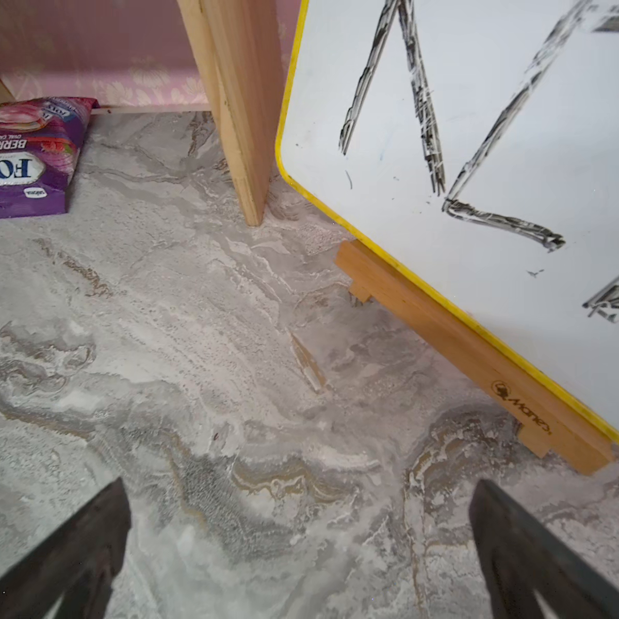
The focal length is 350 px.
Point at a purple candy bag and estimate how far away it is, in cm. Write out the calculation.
Location: (13, 175)
Edges: (18, 101), (23, 216)
Size in pixels = √((23 − 18)² + (216 − 101)²) = 115 px
True size ≈ 13.3 cm
Depth = focal length × true size ÷ size in pixels = 350 × 13.3 ÷ 115 = 40.5 cm
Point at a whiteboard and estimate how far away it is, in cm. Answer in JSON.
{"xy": [601, 239], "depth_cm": 16.7}
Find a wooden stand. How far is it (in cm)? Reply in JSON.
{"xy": [553, 428], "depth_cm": 19.1}
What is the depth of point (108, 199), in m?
0.382
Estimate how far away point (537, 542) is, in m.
0.069
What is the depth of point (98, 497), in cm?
8.8
